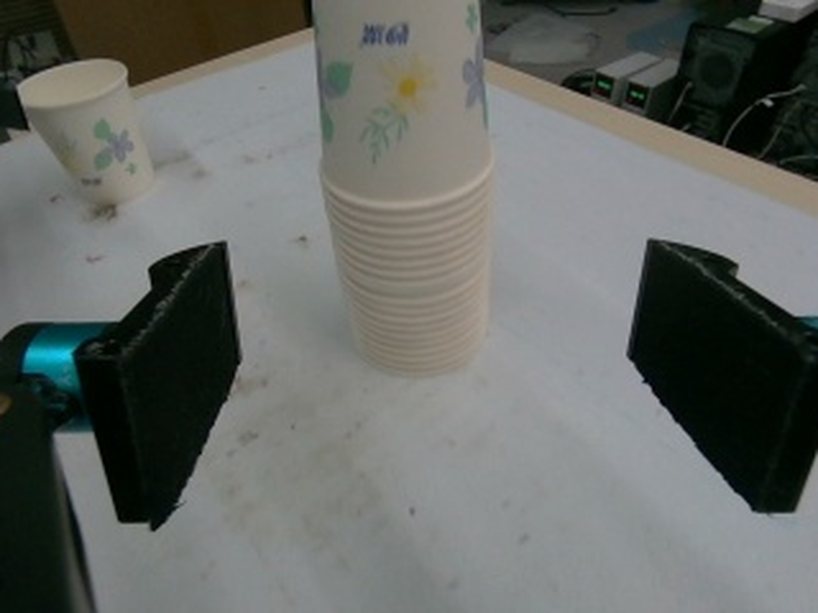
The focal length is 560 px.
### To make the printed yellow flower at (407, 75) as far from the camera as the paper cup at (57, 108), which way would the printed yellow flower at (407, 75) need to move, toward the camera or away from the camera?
away from the camera

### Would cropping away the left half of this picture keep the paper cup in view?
no

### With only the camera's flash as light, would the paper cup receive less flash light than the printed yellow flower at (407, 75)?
yes

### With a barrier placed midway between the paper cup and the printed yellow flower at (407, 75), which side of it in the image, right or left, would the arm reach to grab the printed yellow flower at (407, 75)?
right

